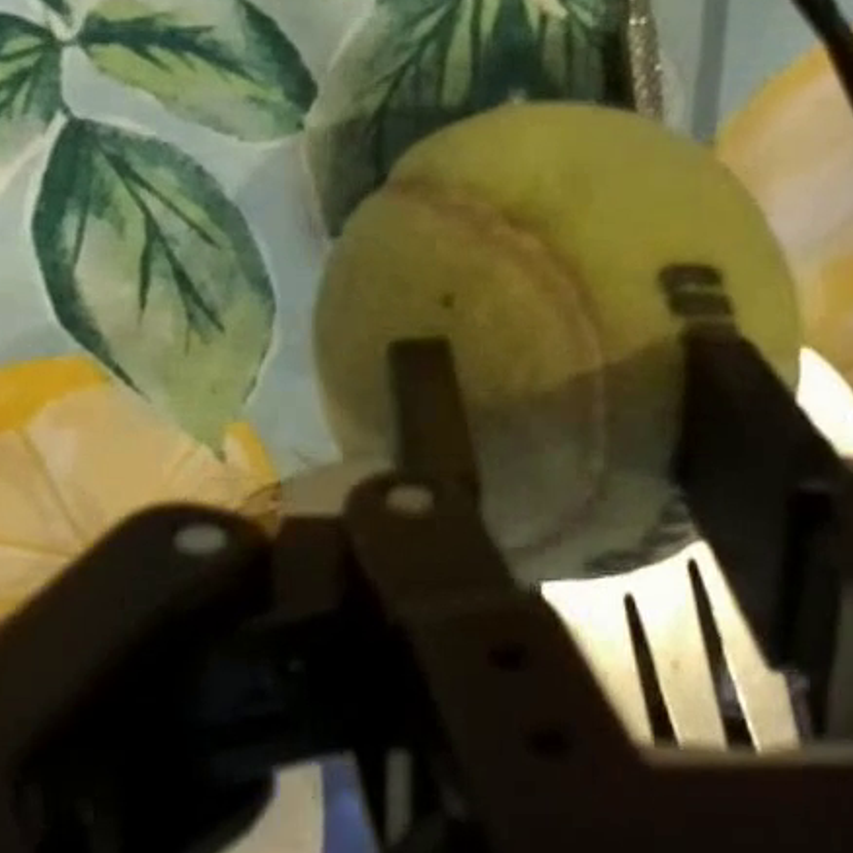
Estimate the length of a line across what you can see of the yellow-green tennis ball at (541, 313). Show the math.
Real size ≈ 4.7 cm
Endpoints: (375, 193), (679, 413)
Apparent size = √((679 - 375)² + (413 - 193)²) = 375 px
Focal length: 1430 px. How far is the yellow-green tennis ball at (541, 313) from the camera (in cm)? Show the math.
Distance = focal length × real size / apparent size = 1430 × 4.7 / 375 = 17.9 cm
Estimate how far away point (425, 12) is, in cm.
21.5
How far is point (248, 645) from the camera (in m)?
0.12
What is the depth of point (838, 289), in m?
0.24
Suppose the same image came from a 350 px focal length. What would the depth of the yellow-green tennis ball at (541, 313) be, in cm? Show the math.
Distance = focal length × real size / apparent size = 350 × 4.7 / 375 = 4.4 cm
